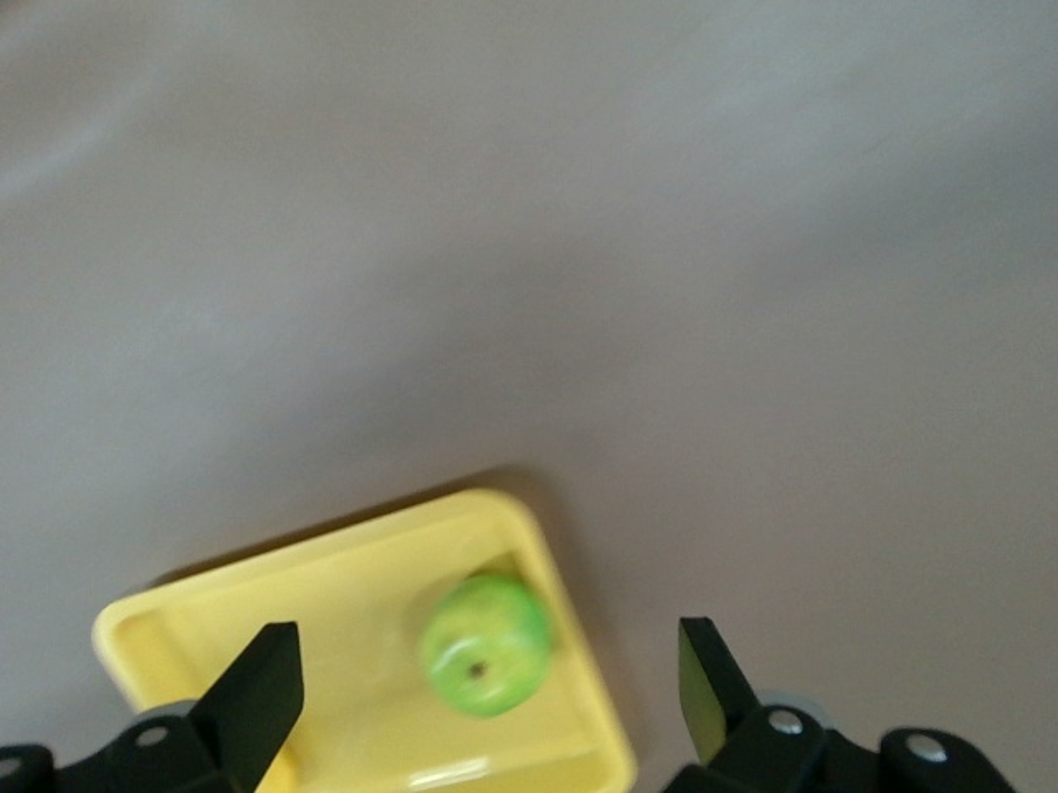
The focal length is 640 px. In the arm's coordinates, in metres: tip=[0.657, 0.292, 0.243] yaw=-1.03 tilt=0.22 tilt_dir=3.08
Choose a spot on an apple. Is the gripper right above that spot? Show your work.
Apple: at (485, 645)
Spot straight below the gripper: (559, 380)
Gap right in the image ≈ -0.041 m
Gap up in the image ≈ -0.146 m
Image right, in the arm's axes = (cos(yaw), sin(yaw)) = (cos(-1.03), sin(-1.03)) = (0.515, -0.857)
Image up, in the arm's axes = (-sin(yaw), cos(yaw)) = (0.857, 0.515)
Move = gap right · image right + gap up · image up = -0.041 · (0.515, -0.857) + (-0.146) · (0.857, 0.515) = (-0.146, -0.040) m
New position = tip + move = (0.657, 0.292) + (-0.146, -0.040) = (0.511, 0.252) m
Distance to move = √((-0.146)² + (-0.040)²) = 0.151 m
Lined up (within 0.02 m)? 0.151 ≥ 0.02, so no
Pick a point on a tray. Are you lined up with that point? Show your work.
Tray: at (316, 603)
Spot straight below the gripper: (559, 380)
Gap right in the image ≈ -0.172 m
Gap up in the image ≈ -0.163 m
Image right, in the arm's axes = (cos(yaw), sin(yaw)) = (cos(-1.03), sin(-1.03)) = (0.515, -0.857)
Image up, in the arm's axes = (-sin(yaw), cos(yaw)) = (0.857, 0.515)
Move = gap right · image right + gap up · image up = -0.172 · (0.515, -0.857) + (-0.163) · (0.857, 0.515) = (-0.228, 0.063) m
New position = tip + move = (0.657, 0.292) + (-0.228, 0.063) = (0.429, 0.355) m
Distance to move = √((-0.228)² + 0.063²) = 0.237 m
Lined up (within 0.02 m)? 0.237 ≥ 0.02, so no
